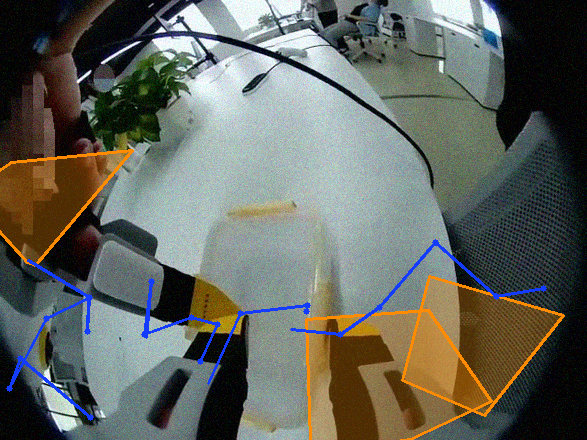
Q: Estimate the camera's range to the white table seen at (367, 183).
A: 21.7 cm
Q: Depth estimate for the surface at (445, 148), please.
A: 102.3 cm
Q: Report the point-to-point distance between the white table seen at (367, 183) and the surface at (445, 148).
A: 144.0 cm
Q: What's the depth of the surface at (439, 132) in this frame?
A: 108.4 cm
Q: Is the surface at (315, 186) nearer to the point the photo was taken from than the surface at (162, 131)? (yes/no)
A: yes
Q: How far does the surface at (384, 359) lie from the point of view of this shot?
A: 6.0 cm
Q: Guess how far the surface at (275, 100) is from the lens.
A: 37.8 cm
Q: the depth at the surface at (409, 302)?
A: 15.0 cm
